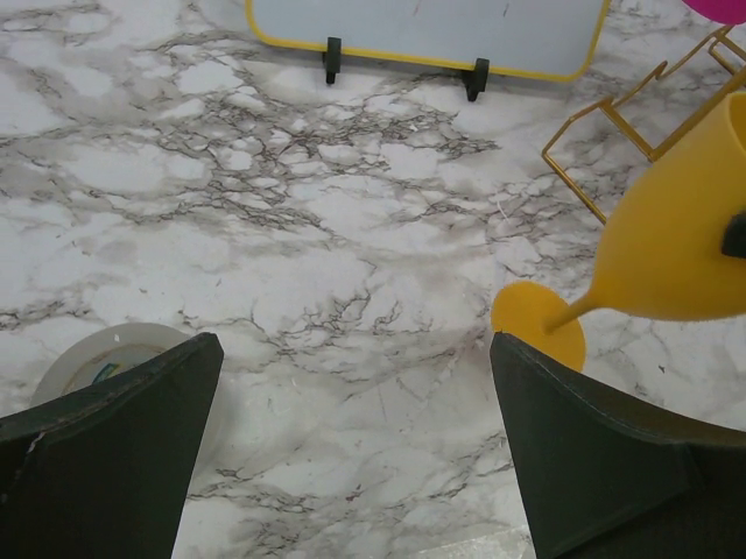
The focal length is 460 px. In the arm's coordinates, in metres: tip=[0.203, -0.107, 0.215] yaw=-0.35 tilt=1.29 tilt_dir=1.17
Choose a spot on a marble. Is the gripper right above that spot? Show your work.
Marble: pixel (192, 186)
Going straight down, the gripper lands at: (315, 421)
Error right in the image ≈ -0.114 m
Error up in the image ≈ 0.189 m
Image right, in the arm's axes = (cos(yaw), sin(yaw)) = (cos(-0.35), sin(-0.35)) = (0.939, -0.343)
Image up, in the arm's axes = (-sin(yaw), cos(yaw)) = (0.343, 0.939)
Move = error right × image right + error up × image up = -0.114 × (0.939, -0.343) + 0.189 × (0.343, 0.939) = (-0.042, 0.217) m
New position = tip + move = (0.203, -0.107) + (-0.042, 0.217) = (0.161, 0.110) m
Distance to move = √((-0.042)² + 0.217²) = 0.221 m
Lined up (within 0.02 m)? 0.221 ≥ 0.02, so no
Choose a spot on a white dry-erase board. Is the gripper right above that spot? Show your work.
White dry-erase board: pixel (542, 40)
Going straight down, the gripper lands at: (315, 421)
Error right in the image ≈ 0.205 m
Error up in the image ≈ 0.369 m
Image right, in the arm's axes = (cos(yaw), sin(yaw)) = (cos(-0.35), sin(-0.35)) = (0.939, -0.343)
Image up, in the arm's axes = (-sin(yaw), cos(yaw)) = (0.343, 0.939)
Move = error right × image right + error up × image up = 0.205 × (0.939, -0.343) + 0.369 × (0.343, 0.939) = (0.319, 0.276) m
New position = tip + move = (0.203, -0.107) + (0.319, 0.276) = (0.522, 0.169) m
Distance to move = √(0.319² + 0.276²) = 0.422 m
Lined up (within 0.02 m)? 0.422 ≥ 0.02, so no
